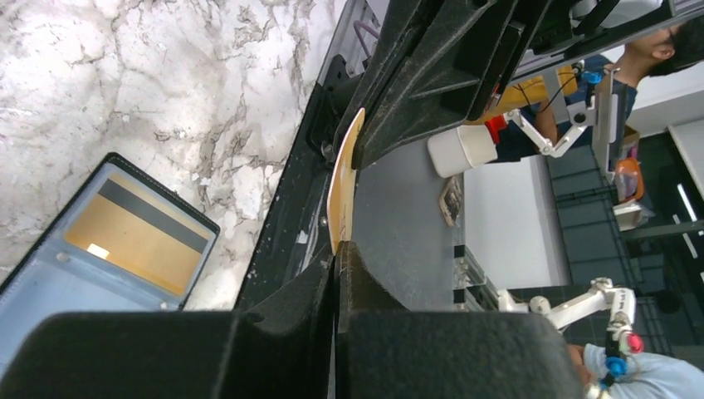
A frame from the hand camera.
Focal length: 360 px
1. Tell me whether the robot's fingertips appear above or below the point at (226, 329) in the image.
above
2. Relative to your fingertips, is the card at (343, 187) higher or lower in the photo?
higher
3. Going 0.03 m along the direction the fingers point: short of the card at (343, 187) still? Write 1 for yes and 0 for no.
0
